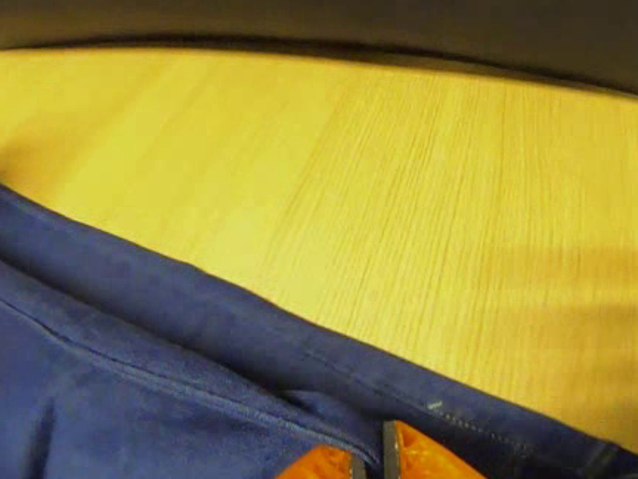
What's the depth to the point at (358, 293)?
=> From where the picture was taken, the point at (358, 293) is about 24.2 centimetres away.
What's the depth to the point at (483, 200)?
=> From where the picture was taken, the point at (483, 200) is about 26.0 centimetres away.
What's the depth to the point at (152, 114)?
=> From where the picture was taken, the point at (152, 114) is about 34.1 centimetres away.
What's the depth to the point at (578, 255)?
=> From where the picture was taken, the point at (578, 255) is about 23.1 centimetres away.
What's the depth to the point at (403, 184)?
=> From where the picture was taken, the point at (403, 184) is about 27.5 centimetres away.
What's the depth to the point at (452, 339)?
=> From where the picture was taken, the point at (452, 339) is about 21.9 centimetres away.
